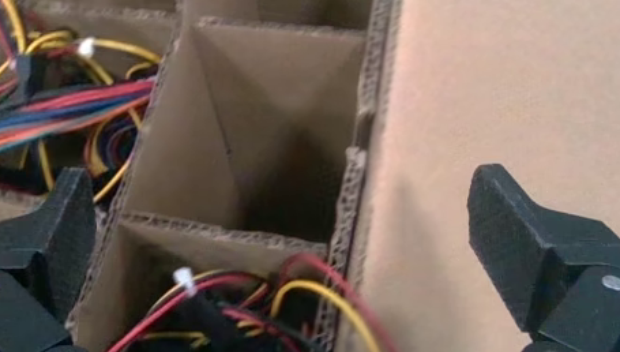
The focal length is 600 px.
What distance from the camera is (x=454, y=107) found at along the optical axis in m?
0.225

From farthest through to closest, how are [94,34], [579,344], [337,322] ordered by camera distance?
[94,34]
[337,322]
[579,344]

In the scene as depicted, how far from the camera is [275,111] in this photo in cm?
30.3

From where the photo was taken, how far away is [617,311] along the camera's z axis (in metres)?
0.102

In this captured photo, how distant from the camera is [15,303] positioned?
0.096m

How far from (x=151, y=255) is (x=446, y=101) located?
0.412 ft

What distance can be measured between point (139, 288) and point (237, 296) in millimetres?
44

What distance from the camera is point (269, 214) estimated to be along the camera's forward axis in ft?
1.395

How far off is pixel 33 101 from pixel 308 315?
133mm

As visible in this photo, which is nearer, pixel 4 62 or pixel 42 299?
pixel 42 299

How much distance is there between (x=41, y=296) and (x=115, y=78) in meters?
0.159

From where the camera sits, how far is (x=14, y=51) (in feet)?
0.746

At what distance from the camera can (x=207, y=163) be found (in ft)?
1.031

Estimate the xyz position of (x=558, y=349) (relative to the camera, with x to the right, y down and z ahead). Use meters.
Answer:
(0.036, 0.025, 0.092)

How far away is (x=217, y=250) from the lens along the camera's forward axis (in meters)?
0.213

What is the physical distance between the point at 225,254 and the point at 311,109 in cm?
10.7

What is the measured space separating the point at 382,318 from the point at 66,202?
0.347 ft

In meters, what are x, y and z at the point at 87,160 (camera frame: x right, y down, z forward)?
(-0.104, -0.007, 0.267)

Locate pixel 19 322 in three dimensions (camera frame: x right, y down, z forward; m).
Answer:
(-0.047, 0.024, 0.091)

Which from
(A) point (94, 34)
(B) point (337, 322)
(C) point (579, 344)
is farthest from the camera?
(A) point (94, 34)

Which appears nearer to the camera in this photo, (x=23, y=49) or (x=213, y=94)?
(x=23, y=49)

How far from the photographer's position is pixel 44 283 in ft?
0.379

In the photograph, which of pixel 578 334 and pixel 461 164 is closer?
pixel 578 334
